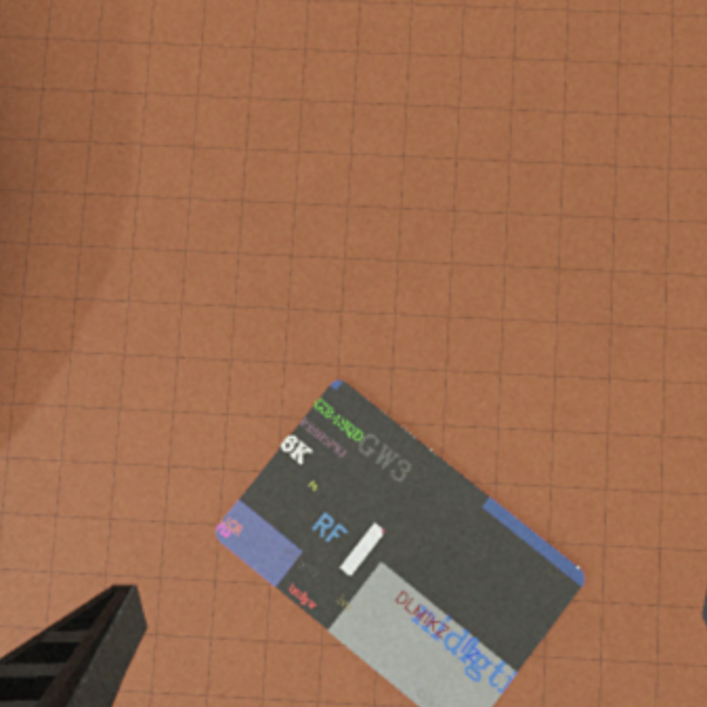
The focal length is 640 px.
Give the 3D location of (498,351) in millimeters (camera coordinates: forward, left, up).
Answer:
(172, -40, 1)

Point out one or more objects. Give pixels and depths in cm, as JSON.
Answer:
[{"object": "card", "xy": [401, 556], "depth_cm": 17.4}]

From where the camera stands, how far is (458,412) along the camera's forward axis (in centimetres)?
17.3

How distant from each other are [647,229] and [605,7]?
2.55 inches

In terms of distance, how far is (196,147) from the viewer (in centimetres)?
18.4

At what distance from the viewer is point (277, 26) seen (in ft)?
0.596

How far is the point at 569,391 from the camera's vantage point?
169 mm

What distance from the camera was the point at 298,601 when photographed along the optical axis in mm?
178

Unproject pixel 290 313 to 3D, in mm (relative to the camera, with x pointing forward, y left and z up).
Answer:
(180, 17, 11)

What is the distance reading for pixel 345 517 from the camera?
6.94 inches

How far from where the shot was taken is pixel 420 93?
176 millimetres

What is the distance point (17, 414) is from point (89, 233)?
0.174 ft

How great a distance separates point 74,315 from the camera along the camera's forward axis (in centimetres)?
18.8
